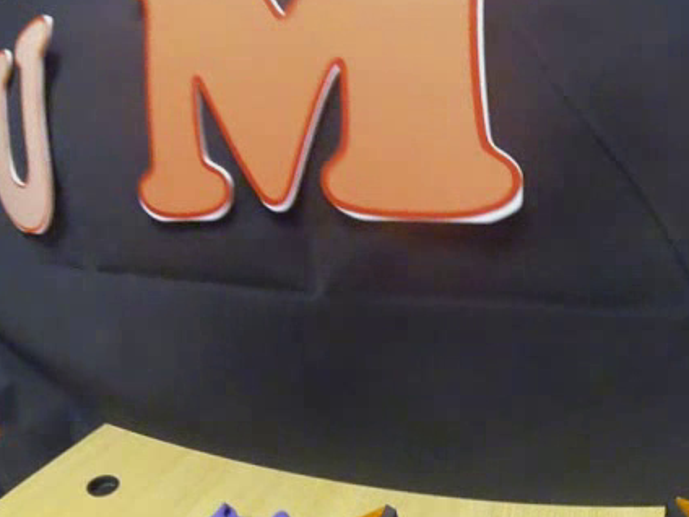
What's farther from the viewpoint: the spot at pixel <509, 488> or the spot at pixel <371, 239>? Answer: The spot at pixel <509, 488> is further.
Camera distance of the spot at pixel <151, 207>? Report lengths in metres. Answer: Roughly 0.510 m from the viewpoint.
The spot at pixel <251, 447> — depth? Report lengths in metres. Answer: Somewhere near 0.625 m.
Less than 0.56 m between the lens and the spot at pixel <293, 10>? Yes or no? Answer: Yes
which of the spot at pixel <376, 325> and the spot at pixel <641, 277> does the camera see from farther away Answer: the spot at pixel <376, 325>
